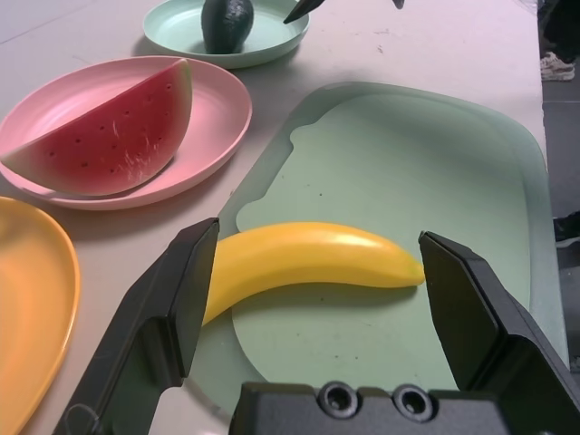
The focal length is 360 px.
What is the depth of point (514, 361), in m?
0.078
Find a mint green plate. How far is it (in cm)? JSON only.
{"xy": [172, 26], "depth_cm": 44.2}
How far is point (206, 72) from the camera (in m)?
0.342
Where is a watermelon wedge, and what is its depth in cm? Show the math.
Location: (111, 149)
Edge pixels: (42, 185), (191, 105)
Span in the image = √((191 − 42)² + (185 − 105)²) = 169 px
True span ≈ 11.2 cm
Depth = focal length × true span ÷ span in the image = 360 × 11.2 ÷ 169 = 23.9 cm
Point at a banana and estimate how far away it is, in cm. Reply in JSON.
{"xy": [256, 260], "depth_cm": 19.4}
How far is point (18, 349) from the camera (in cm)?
19.2
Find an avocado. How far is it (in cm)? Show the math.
Location: (227, 18)
Edge pixels: (202, 27), (251, 27)
Span in the image = 251 − 202 = 49 px
True span ≈ 5.3 cm
Depth = focal length × true span ÷ span in the image = 360 × 5.3 ÷ 49 = 38.9 cm
